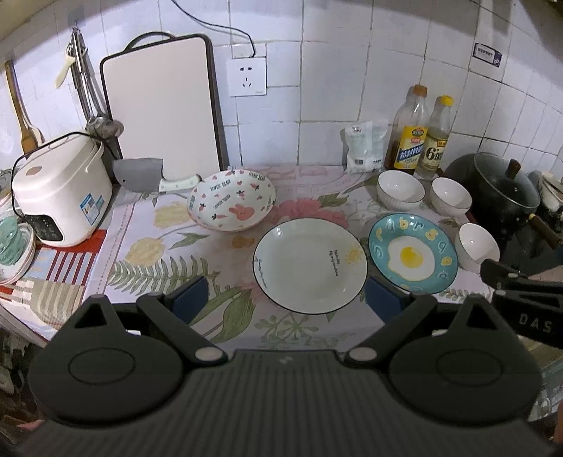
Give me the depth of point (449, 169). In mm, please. 716
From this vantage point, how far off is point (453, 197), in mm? 580
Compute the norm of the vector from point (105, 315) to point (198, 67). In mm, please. 524
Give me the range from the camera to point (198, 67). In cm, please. 44.7
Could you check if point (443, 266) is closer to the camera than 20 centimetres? No
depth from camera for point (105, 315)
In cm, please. 6.9
